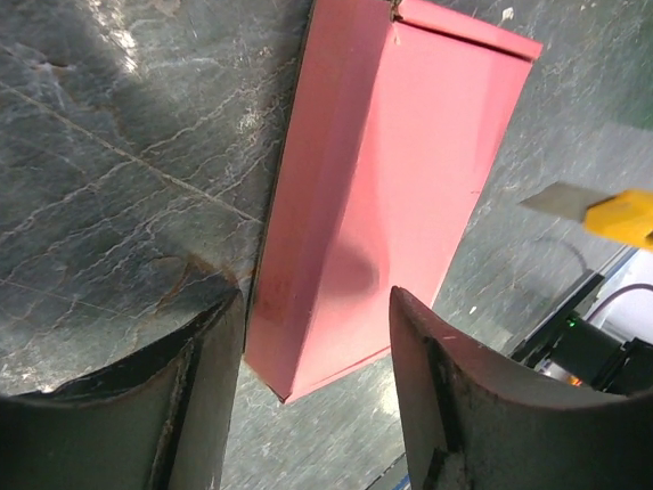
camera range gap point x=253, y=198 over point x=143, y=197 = 2.4 cm
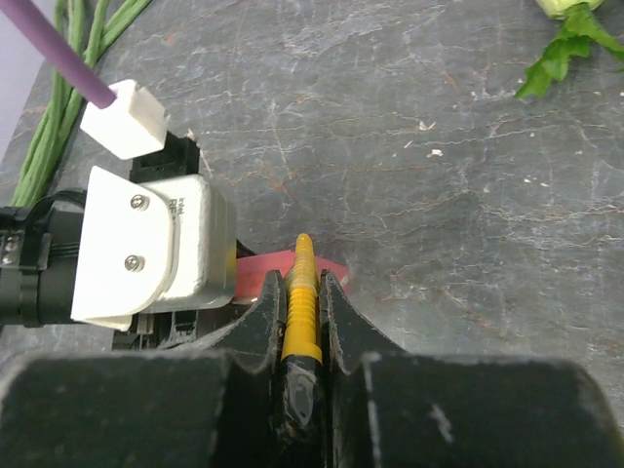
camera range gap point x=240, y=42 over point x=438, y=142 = 11.1 cm
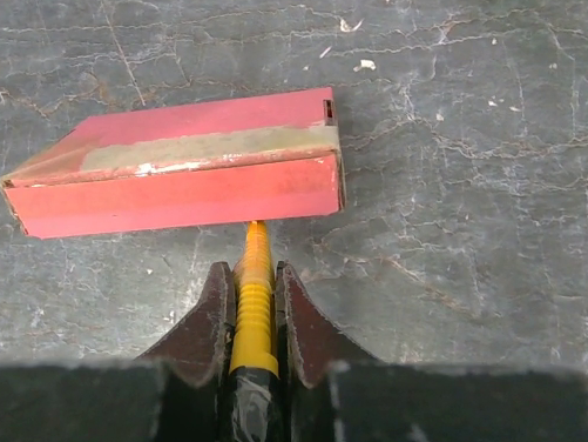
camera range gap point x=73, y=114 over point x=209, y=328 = 15.8 cm
